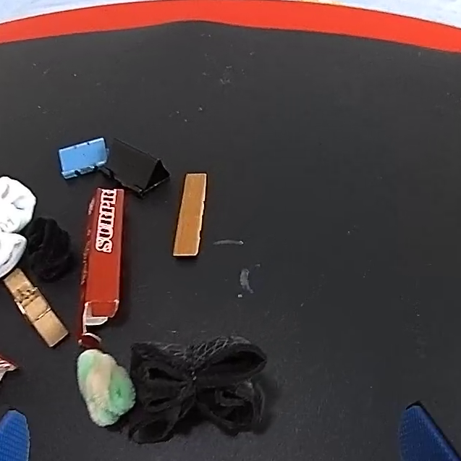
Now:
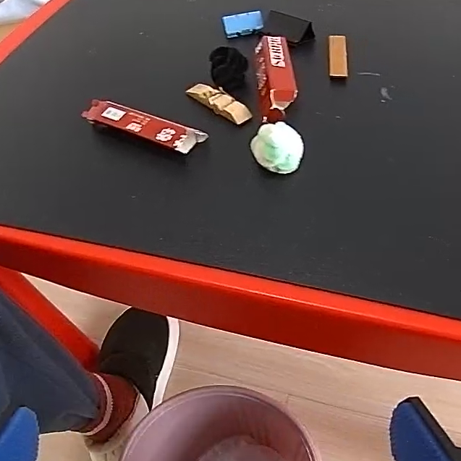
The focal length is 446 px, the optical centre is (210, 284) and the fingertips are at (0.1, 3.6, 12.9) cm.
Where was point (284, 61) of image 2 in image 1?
[112, 240]
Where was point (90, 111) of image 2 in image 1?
out of view
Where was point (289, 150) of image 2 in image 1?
[106, 395]
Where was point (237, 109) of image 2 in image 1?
[49, 324]
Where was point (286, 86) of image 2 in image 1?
[104, 294]
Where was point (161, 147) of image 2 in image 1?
out of view
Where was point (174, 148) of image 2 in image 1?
out of view
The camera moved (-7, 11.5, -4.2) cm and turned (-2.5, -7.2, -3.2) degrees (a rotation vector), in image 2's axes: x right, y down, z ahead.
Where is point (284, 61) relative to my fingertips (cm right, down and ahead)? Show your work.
In image 1: (112, 240)
Lens distortion: too large to triangulate
Estimated depth ≈ 27.1 cm
Right of the camera ≈ 5.0 cm
Down from the camera ≈ -15.1 cm
From the fingertips = (right, down, depth) - fingertips = (5.0, -15.1, 27.1) - (0.1, 3.6, 12.9) = (4.9, -18.7, 14.2) cm
Would closing now pinch that exact spot? no
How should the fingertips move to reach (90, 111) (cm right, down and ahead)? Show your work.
In image 1: out of view, so can't triangulate
Estimated depth ≈ 28.4 cm
Right of the camera ≈ -8.3 cm
Down from the camera ≈ -11.9 cm
From the fingertips = (right, down, depth) - fingertips = (-8.3, -11.9, 28.4) - (0.1, 3.6, 12.9) = (-8.4, -15.5, 15.5) cm
Would closing now pinch that exact spot? no
